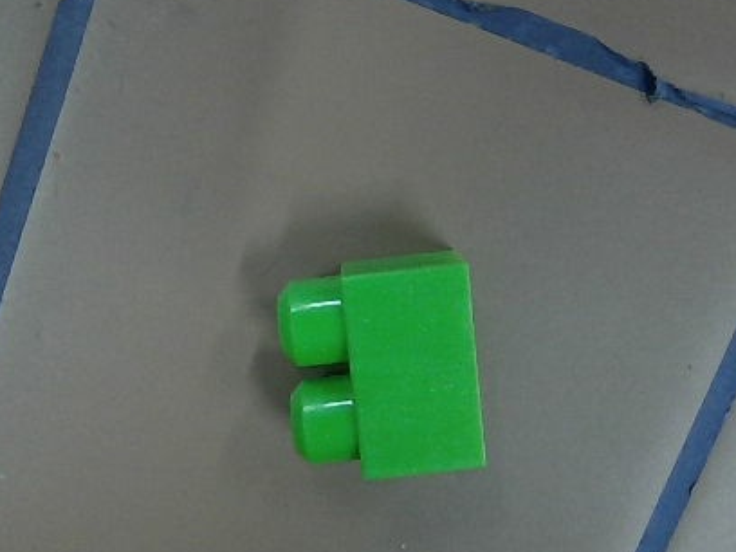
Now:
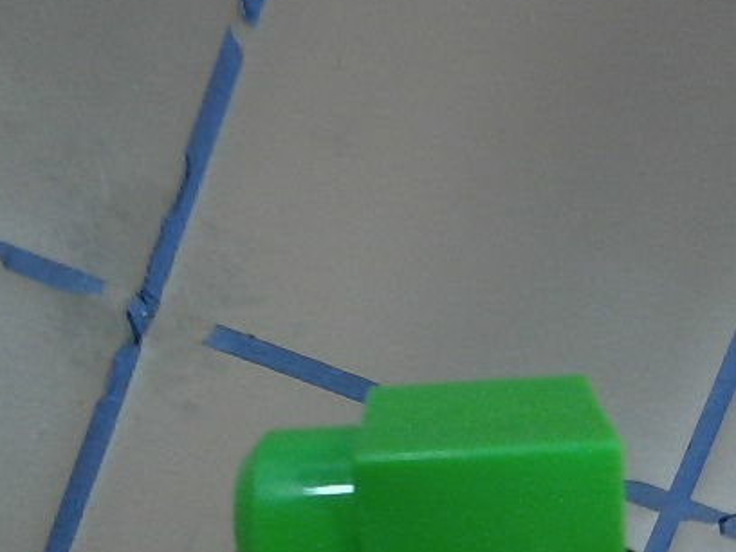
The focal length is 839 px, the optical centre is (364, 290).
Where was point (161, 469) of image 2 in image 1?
[146, 99]
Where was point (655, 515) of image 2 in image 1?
out of view
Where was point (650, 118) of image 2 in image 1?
out of view
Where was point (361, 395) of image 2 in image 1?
out of view
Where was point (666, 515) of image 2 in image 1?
out of view
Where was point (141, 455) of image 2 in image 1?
[119, 78]
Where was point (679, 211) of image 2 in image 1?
out of view
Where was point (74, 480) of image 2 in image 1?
[32, 114]
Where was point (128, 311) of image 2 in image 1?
out of view
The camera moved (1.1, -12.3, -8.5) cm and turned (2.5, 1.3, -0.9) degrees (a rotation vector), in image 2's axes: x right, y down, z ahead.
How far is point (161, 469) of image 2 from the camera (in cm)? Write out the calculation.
Same point in image 1: (146, 99)
Lens distortion: small
Corrected for the turn = (146, 99) rotated by (-2.5, -1.3, 0.9) degrees = (130, 133)
Shift in y = 133 - 469 = -336 px
Pixels from centre = 133 - 290 = -157 px
Depth = (focal length · move down - pixels from centre · move ahead) / shift = (839 · (-12.3) - (-157) · (-8.5)) / (-336) = (-10319.7 - 1334.5) / (-336) = -11654.2 / (-336) = 34.7 cm
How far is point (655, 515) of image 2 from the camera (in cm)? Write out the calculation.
Same point in image 1: out of view, so can't triangulate
Depth by eye ≈ 35.8 cm
